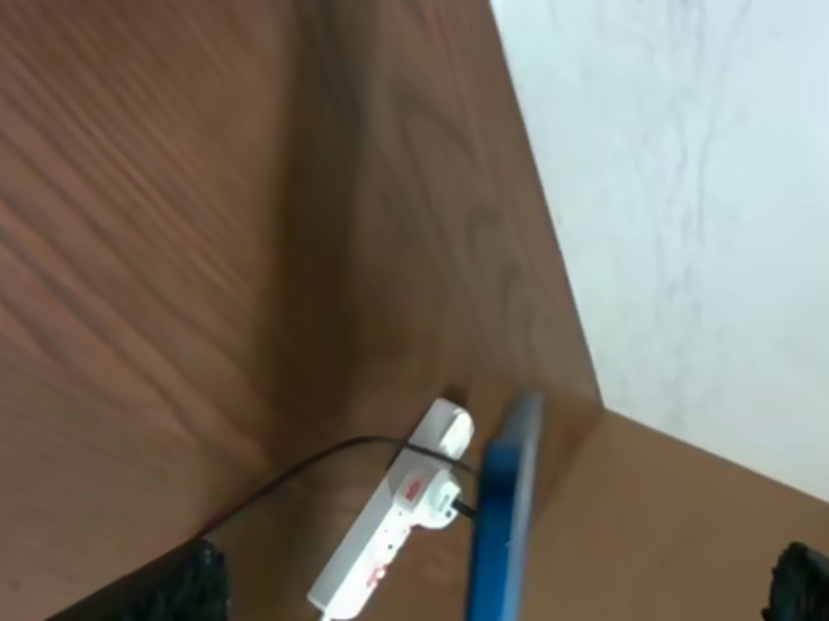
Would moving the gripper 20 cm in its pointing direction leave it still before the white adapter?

yes

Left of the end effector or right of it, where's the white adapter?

left

